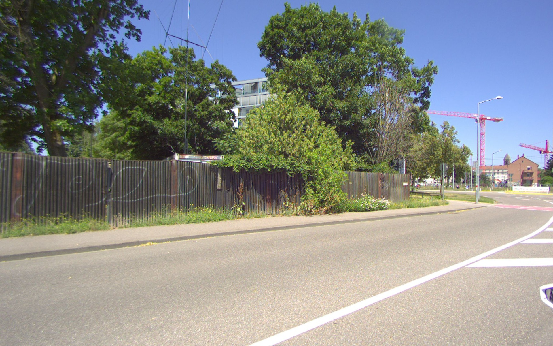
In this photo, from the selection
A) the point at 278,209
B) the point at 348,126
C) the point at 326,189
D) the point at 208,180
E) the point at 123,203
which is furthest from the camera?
the point at 348,126

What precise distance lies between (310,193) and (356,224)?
3.31 metres

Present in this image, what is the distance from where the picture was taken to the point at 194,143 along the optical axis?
1102 inches

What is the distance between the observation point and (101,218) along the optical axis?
8515 millimetres

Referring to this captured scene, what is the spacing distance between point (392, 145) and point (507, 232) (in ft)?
36.4

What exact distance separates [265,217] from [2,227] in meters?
7.34

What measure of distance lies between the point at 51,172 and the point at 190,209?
13.0 feet

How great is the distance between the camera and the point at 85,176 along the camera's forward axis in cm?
813

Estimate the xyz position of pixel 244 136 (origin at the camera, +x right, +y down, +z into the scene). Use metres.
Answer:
(-1.91, -2.05, 15.74)

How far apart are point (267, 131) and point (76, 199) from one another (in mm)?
9174

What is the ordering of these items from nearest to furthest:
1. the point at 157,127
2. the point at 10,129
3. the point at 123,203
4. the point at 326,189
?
1. the point at 123,203
2. the point at 326,189
3. the point at 10,129
4. the point at 157,127

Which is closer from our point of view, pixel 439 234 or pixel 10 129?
pixel 439 234

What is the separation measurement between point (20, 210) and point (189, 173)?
4.59 metres

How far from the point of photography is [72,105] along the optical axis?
13.3 metres

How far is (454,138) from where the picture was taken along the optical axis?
34.3 meters

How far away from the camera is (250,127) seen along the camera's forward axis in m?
16.1

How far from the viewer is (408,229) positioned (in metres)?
8.97

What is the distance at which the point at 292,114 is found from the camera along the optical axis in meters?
16.0

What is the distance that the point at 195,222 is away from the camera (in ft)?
30.5

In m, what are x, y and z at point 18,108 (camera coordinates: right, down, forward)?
(-14.02, -3.44, 15.25)

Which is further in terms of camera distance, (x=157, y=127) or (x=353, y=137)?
(x=157, y=127)

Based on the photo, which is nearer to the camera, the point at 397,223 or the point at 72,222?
the point at 72,222

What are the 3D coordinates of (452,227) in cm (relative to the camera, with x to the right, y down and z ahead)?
(589, 170, 958)
